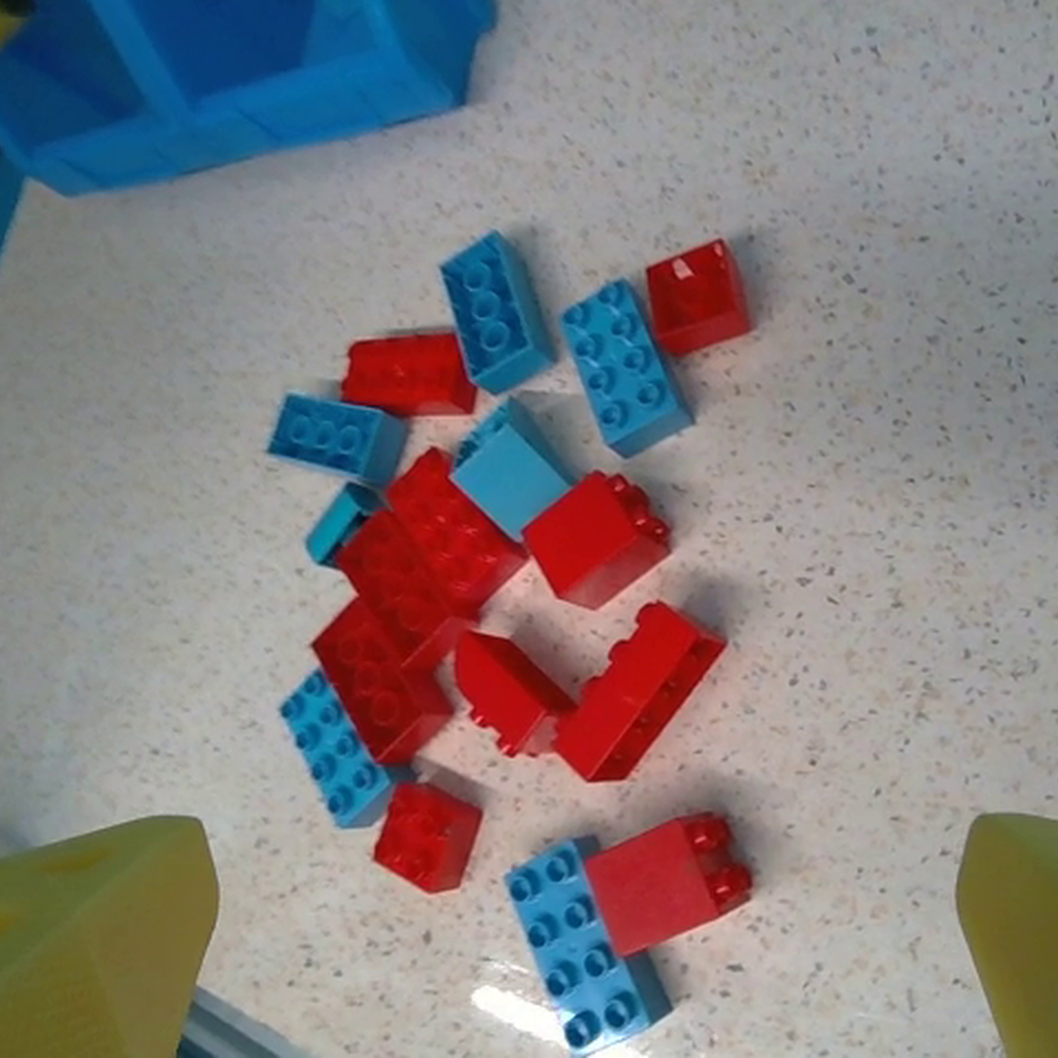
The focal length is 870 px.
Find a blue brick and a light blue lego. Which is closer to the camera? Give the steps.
Blue brick: pixel (508, 347), depth ~ 35.9 cm
Light blue lego: pixel (635, 395), depth ~ 32.2 cm
Depths: 32.2 < 35.9
Answer: light blue lego
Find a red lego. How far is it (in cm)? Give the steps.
Pixel: (664, 882)
Opposite edges: (599, 910), (731, 853)
Apparent size = sqrt((731 - 599)**2 + (910 - 853)**2) = 144 px
Real size ~ 4.6 cm
Distance = focal length * real size / apparent size = 870 * 4.6 / 144 = 27.8 cm
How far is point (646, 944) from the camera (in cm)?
26.7
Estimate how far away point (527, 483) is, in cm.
33.5
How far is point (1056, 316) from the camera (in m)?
0.28
